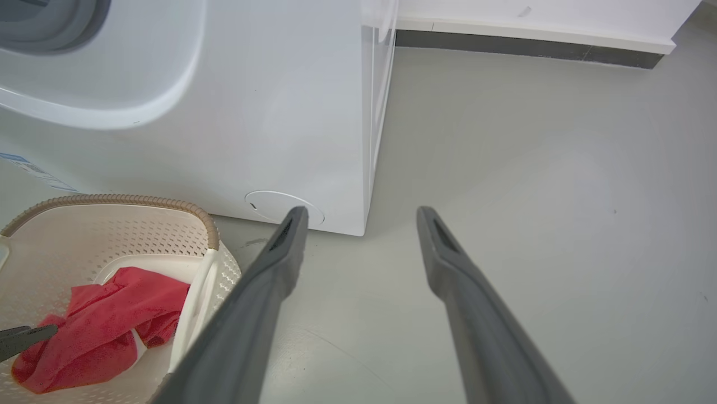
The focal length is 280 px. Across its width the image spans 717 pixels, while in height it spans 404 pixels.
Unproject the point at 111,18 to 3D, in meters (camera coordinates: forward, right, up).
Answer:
(0.202, -0.192, 0.141)

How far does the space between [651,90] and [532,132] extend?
36.8 centimetres

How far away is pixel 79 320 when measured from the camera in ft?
1.03

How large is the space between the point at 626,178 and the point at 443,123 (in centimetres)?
36.7

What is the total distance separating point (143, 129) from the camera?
282 mm

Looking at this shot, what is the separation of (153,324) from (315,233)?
0.860 feet

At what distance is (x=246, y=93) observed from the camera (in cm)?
21.9

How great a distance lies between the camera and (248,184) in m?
0.35

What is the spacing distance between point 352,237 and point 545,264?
317 mm

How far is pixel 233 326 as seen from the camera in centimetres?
6.5

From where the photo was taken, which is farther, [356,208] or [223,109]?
[356,208]

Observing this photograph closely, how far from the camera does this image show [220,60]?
195mm

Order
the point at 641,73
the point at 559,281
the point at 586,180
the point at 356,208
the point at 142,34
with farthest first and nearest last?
the point at 641,73, the point at 586,180, the point at 559,281, the point at 356,208, the point at 142,34

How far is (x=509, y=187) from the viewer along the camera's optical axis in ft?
1.69

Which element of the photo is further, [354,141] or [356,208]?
[356,208]

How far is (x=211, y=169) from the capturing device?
1.091 ft

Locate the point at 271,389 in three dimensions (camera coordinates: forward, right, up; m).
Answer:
(0.363, -0.116, -0.257)

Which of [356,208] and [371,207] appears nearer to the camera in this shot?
[356,208]

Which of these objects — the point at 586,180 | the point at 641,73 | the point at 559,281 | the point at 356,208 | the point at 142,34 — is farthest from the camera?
the point at 641,73

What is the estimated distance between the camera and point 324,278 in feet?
1.45

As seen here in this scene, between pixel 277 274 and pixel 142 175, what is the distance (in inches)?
16.22

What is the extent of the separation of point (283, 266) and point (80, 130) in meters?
0.39

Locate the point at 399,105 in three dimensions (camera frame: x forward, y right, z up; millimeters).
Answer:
(648, 99, 222)
